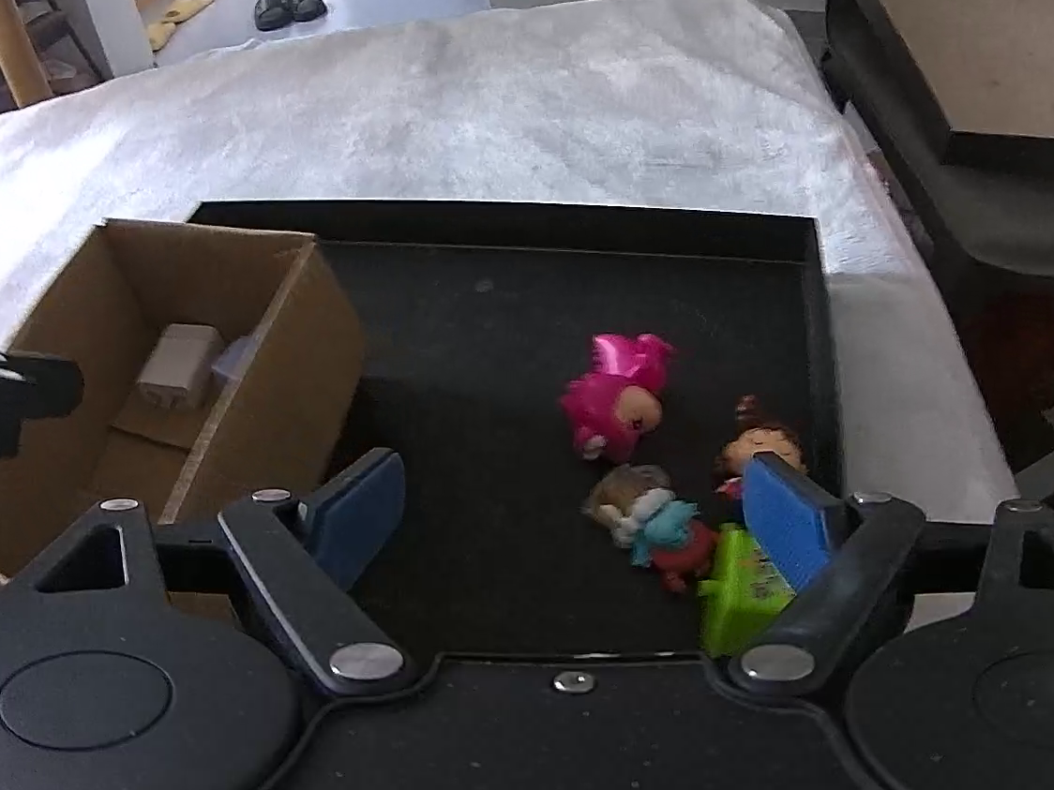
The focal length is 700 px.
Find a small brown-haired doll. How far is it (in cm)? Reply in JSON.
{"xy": [760, 434], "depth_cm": 29.1}
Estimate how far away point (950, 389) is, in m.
0.325
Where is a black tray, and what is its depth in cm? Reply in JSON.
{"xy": [485, 306], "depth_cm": 39.3}
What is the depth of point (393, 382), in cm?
35.9
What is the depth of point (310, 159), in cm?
54.7
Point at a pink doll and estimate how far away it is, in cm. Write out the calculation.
Location: (609, 409)
Edges: (568, 387), (659, 403)
Size in pixels = sqrt((659 - 568)**2 + (403 - 387)**2) = 92 px
True size ~ 4.3 cm
Distance from the camera = focal length * true size / size in pixels = 700 * 4.3 / 92 = 32.7 cm
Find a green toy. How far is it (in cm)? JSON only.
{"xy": [745, 594], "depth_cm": 22.5}
